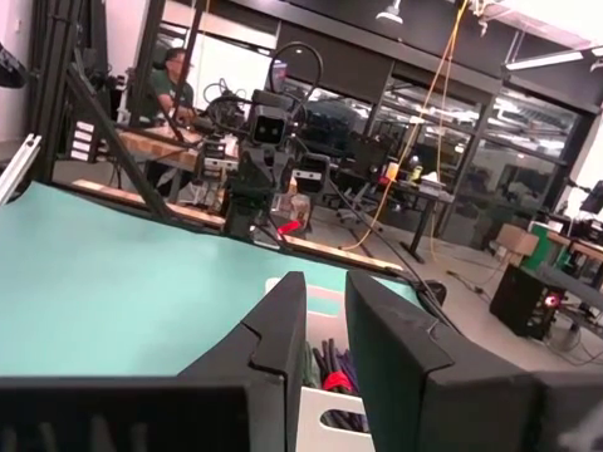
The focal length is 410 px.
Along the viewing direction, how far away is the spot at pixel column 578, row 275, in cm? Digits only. 347.0
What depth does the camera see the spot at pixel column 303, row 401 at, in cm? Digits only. 28.8
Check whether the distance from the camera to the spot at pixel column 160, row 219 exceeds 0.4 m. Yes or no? yes
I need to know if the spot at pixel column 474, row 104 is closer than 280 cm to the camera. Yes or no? no
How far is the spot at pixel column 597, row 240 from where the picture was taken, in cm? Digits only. 345.6
